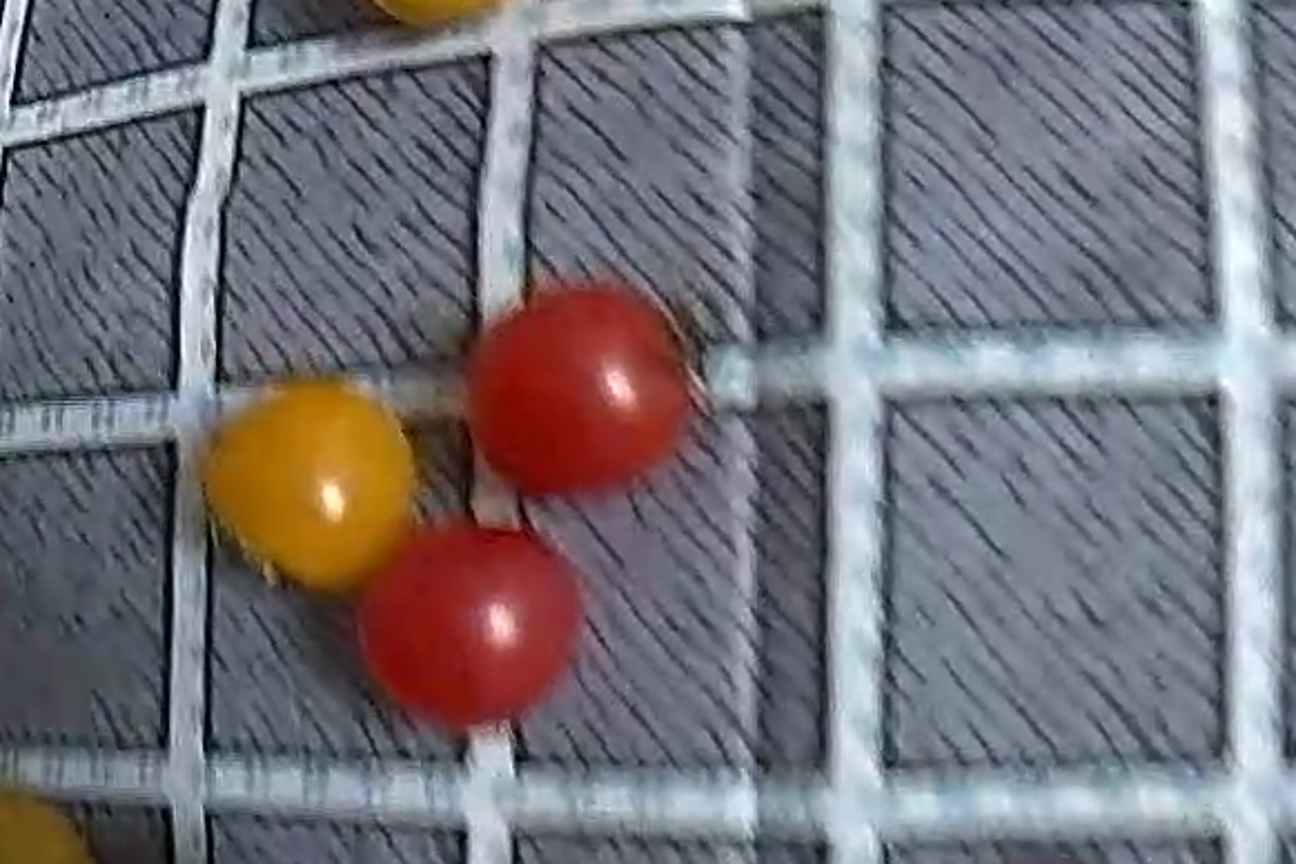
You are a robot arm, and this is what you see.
To pick up the red cherry tomato located at 479,613, how wide is it across? No need to be exact.
~20 millimeters
